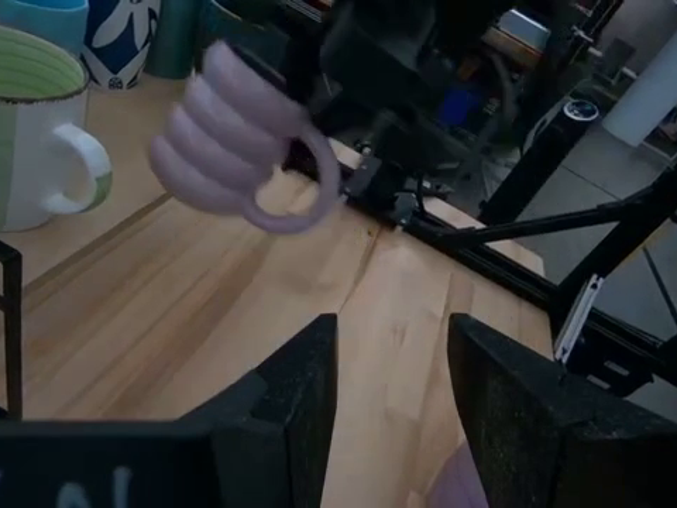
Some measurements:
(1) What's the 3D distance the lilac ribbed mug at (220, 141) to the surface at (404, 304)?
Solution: about 407 millimetres
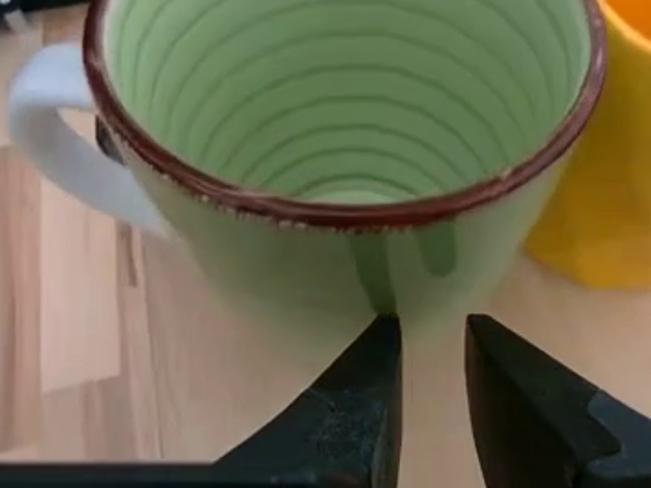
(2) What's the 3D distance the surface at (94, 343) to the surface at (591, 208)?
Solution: about 280 millimetres
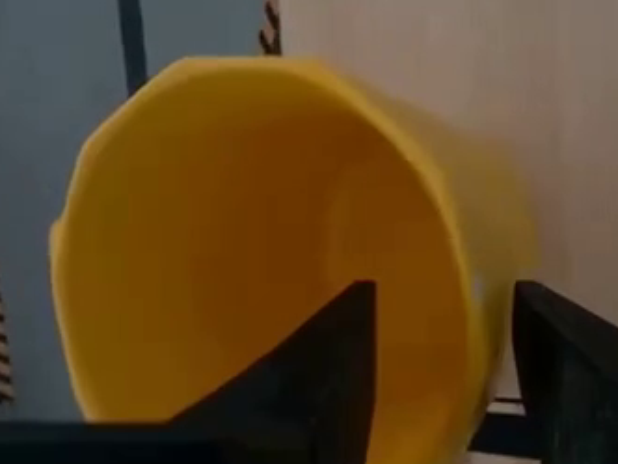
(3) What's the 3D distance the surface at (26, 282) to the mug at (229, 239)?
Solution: about 1902 millimetres
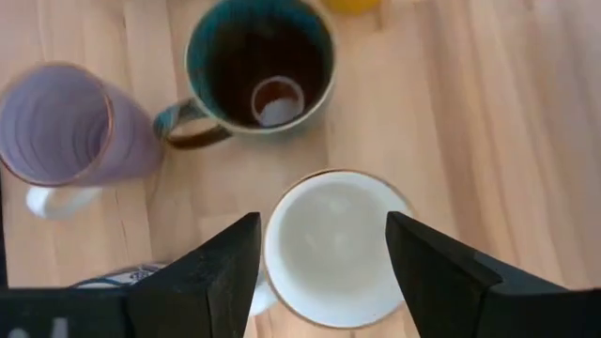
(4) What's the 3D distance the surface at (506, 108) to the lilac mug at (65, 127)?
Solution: about 403 millimetres
